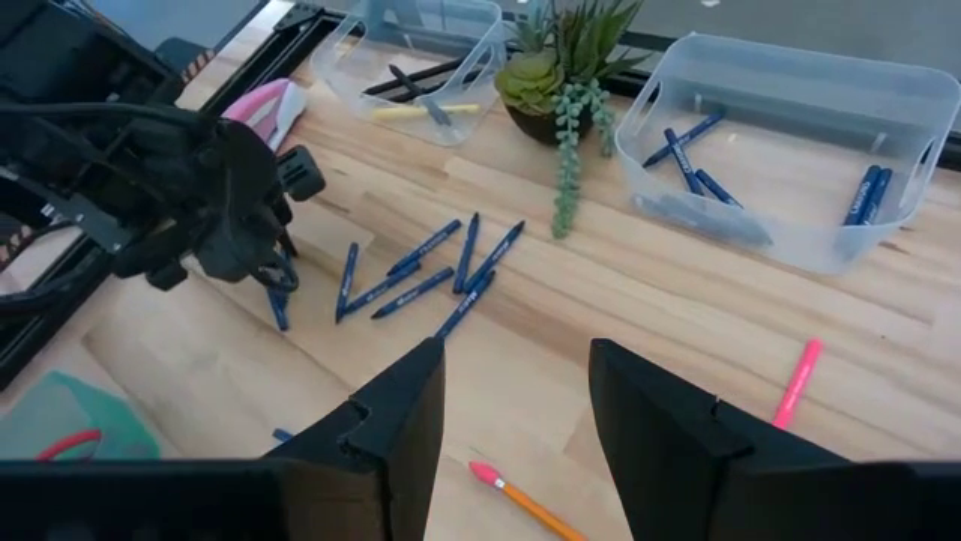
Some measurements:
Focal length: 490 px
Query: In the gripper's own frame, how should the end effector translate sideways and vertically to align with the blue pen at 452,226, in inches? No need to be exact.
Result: left 1 inch, down 3 inches
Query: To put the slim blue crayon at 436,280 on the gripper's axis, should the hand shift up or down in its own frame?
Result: down
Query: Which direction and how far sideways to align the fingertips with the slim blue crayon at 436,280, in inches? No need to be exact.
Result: left 2 inches
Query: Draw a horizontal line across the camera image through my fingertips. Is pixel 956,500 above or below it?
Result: below
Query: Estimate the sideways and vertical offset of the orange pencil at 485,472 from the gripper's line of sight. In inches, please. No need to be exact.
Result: left 0 inches, down 8 inches
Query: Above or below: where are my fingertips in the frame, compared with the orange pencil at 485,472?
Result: above
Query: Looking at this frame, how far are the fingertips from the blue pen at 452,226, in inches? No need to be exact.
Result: 15 inches
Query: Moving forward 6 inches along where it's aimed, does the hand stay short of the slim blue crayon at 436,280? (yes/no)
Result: yes
